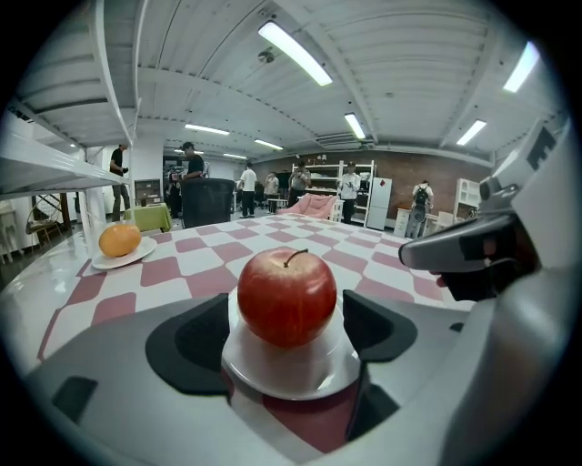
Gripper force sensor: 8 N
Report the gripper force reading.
8 N

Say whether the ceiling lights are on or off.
The ceiling lights are on.

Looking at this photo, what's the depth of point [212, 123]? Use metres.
2.94

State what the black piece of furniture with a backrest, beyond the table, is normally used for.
Sitting on

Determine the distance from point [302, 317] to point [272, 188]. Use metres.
4.61

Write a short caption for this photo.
Gripper reaching for a red apple on a checkered tablecloth

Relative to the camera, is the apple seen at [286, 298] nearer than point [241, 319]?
Yes.

